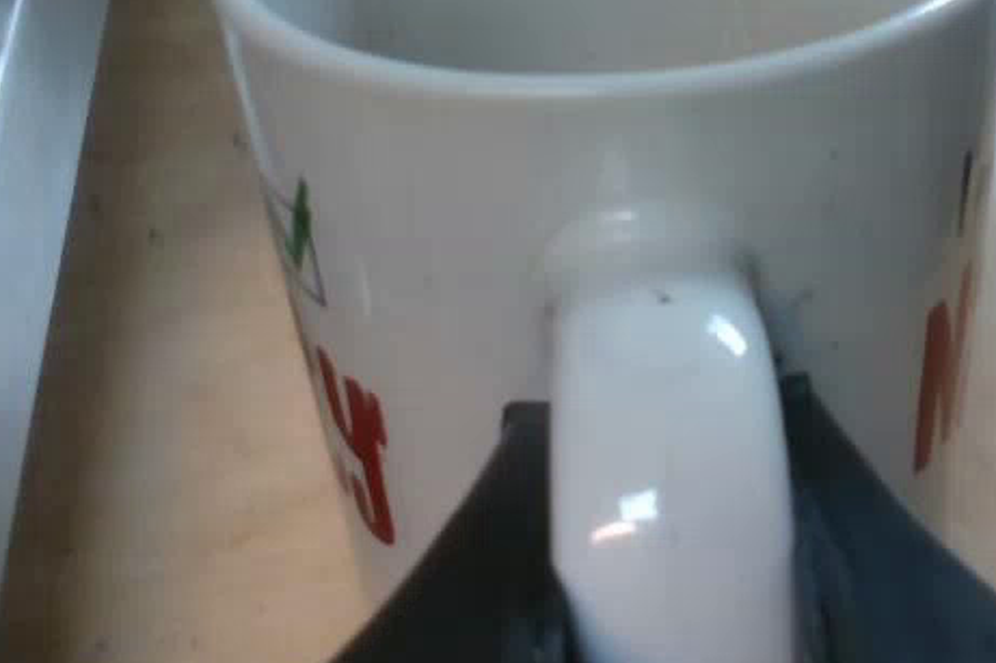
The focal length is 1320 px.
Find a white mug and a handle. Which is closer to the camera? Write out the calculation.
White mug: at (618, 83), depth ~ 11.6 cm
Handle: at (666, 433), depth ~ 9.2 cm
Compare the depths: 9.2 < 11.6
Closer to the camera: handle
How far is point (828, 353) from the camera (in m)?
0.139
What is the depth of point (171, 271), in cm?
26.3
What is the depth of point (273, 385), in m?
0.244
